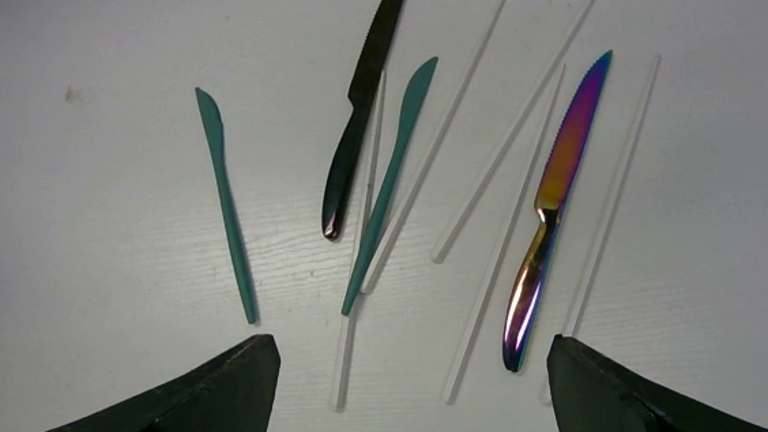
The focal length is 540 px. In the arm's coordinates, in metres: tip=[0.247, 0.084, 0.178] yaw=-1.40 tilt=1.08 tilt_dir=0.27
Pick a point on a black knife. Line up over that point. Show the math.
Black knife: pixel (366, 76)
Spot straight below the gripper: (468, 370)
Gap right in the image ~ -0.064 m
Gap up in the image ~ 0.200 m
Image right, in the arm's axes = (cos(yaw), sin(yaw)) = (cos(-1.40), sin(-1.40)) = (0.170, -0.985)
Image up, in the arm's axes = (-sin(yaw), cos(yaw)) = (0.985, 0.170)
Move = gap right * image right + gap up * image up = -0.064 * (0.170, -0.985) + 0.200 * (0.985, 0.170) = (0.186, 0.097) m
Goal = tip + move = (0.247, 0.084) + (0.186, 0.097) = (0.433, 0.181) m
Distance to move = sqrt(0.186**2 + 0.097**2) = 0.210 m
Lined up already (within 0.02 m)? 0.210 >= 0.02, so no
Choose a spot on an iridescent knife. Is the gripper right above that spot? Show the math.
Iridescent knife: pixel (567, 153)
Spot straight below the gripper: (468, 370)
Gap right in the image ~ 0.066 m
Gap up in the image ~ 0.132 m
Image right, in the arm's axes = (cos(yaw), sin(yaw)) = (cos(-1.40), sin(-1.40)) = (0.170, -0.985)
Image up, in the arm's axes = (-sin(yaw), cos(yaw)) = (0.985, 0.170)
Move = gap right * image right + gap up * image up = 0.066 * (0.170, -0.985) + 0.132 * (0.985, 0.170) = (0.141, -0.043) m
Goal = tip + move = (0.247, 0.084) + (0.141, -0.043) = (0.388, 0.041) m
Distance to move = sqrt(0.141**2 + (-0.043)**2) = 0.147 m
Lined up (within 0.02 m)? 0.147 >= 0.02, so no
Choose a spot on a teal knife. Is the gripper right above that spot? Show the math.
Teal knife: pixel (418, 85)
Spot straight below the gripper: (468, 370)
Gap right in the image ~ -0.028 m
Gap up in the image ~ 0.192 m
Image right, in the arm's axes = (cos(yaw), sin(yaw)) = (cos(-1.40), sin(-1.40)) = (0.170, -0.985)
Image up, in the arm's axes = (-sin(yaw), cos(yaw)) = (0.985, 0.170)
Move = gap right * image right + gap up * image up = -0.028 * (0.170, -0.985) + 0.192 * (0.985, 0.170) = (0.184, 0.060) m
Goal = tip + move = (0.247, 0.084) + (0.184, 0.060) = (0.431, 0.144) m
Distance to move = sqrt(0.184**2 + 0.060**2) = 0.194 m
Lined up (within 0.02 m)? 0.194 >= 0.02, so no
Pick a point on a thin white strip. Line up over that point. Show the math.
Thin white strip: pixel (445, 241)
Spot straight below the gripper: (468, 370)
Gap right in the image ~ -0.011 m
Gap up in the image ~ 0.078 m
Image right, in the arm's axes = (cos(yaw), sin(yaw)) = (cos(-1.40), sin(-1.40)) = (0.170, -0.985)
Image up, in the arm's axes = (-sin(yaw), cos(yaw)) = (0.985, 0.170)
Move = gap right * image right + gap up * image up = -0.011 * (0.170, -0.985) + 0.078 * (0.985, 0.170) = (0.075, 0.024) m
Goal = tip + move = (0.247, 0.084) + (0.075, 0.024) = (0.322, 0.108) m
Distance to move = sqrt(0.075**2 + 0.024**2) = 0.079 m
Lined up already (within 0.02 m)? 0.079 >= 0.02, so no
